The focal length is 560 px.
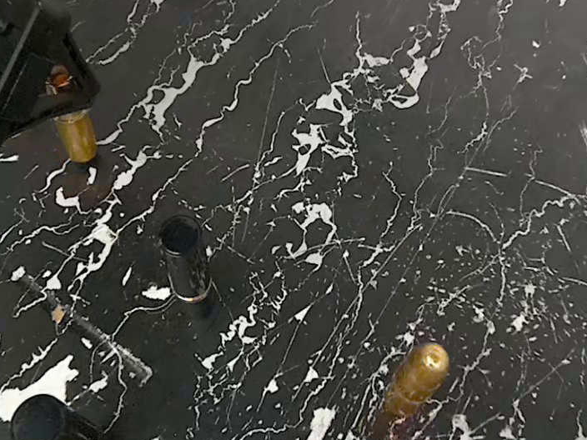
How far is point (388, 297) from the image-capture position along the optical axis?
32.7cm

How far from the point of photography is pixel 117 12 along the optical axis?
41.4cm

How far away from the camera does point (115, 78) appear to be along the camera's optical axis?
387 mm

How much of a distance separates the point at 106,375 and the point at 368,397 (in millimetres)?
138

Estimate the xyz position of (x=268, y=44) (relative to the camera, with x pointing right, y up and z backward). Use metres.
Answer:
(-0.018, 0.120, -0.409)

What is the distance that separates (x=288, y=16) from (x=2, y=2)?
0.799 ft

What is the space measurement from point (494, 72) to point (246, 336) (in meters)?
0.257

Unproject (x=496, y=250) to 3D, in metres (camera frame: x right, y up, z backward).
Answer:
(0.127, -0.017, -0.343)

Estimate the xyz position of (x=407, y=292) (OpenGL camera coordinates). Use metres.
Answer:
(0.068, -0.040, -0.329)

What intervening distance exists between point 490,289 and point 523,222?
0.171 feet

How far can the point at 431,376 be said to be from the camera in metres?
0.243

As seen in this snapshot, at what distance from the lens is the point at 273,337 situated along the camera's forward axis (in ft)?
1.031

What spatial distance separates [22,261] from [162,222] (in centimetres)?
7.8

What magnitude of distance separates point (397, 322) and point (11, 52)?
0.227 metres

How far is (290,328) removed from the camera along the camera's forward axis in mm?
317

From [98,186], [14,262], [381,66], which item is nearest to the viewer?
[14,262]

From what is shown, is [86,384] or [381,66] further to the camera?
[381,66]

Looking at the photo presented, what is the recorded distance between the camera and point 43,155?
1.178 feet

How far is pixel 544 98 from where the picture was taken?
15.71 inches

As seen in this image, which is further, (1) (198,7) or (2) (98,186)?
(1) (198,7)

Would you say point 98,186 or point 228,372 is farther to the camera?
point 98,186

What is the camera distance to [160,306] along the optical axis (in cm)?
32.0

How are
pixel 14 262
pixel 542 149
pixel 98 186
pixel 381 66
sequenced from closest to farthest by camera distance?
1. pixel 14 262
2. pixel 98 186
3. pixel 542 149
4. pixel 381 66
